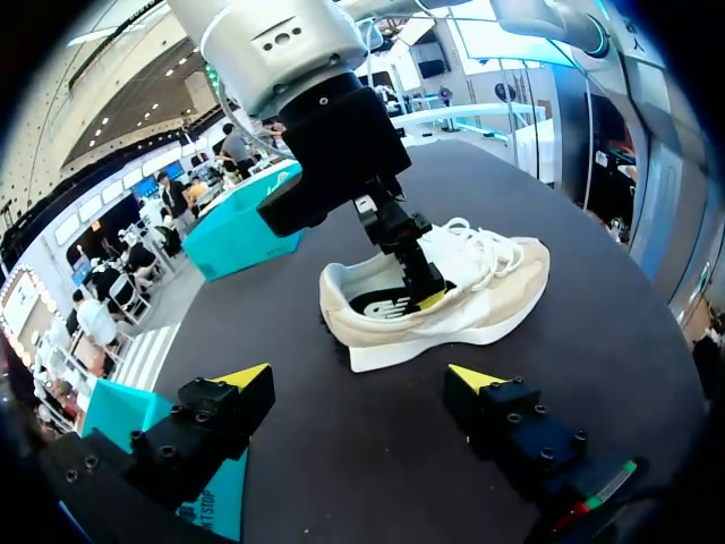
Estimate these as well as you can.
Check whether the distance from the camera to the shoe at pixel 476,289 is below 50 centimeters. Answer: Yes.
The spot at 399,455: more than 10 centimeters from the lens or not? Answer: Yes.
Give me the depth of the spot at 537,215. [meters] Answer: Close to 0.364 meters.
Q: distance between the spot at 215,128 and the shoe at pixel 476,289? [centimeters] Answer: About 841.3 centimeters apart.
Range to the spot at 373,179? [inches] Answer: Its depth is about 5.6 inches.
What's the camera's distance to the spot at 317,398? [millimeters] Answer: That's 255 millimeters.
